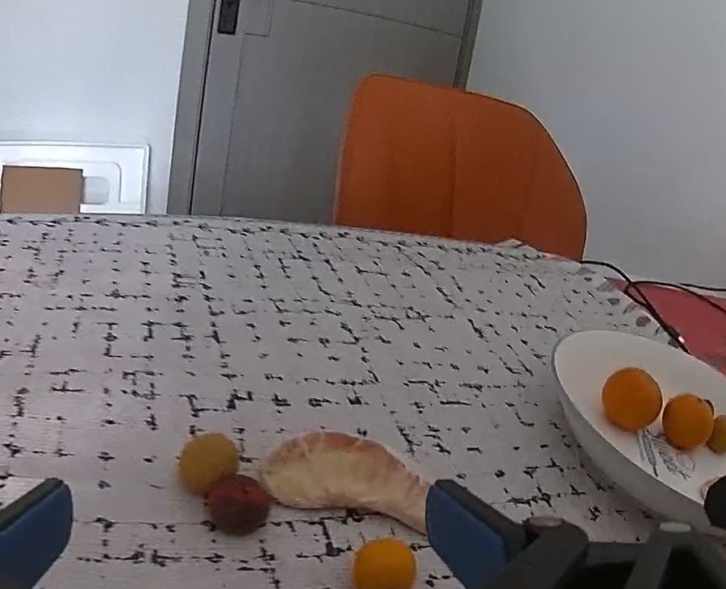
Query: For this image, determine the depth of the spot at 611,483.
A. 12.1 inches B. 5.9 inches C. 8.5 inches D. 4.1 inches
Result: A
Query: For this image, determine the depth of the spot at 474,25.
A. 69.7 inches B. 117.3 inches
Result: A
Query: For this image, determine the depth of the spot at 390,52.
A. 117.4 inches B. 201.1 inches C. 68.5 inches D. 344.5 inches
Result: C
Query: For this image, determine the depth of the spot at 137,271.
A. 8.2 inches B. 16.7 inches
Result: B
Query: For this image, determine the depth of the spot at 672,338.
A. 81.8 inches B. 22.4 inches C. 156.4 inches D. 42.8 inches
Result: B
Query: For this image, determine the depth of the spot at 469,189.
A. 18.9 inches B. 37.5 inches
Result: B
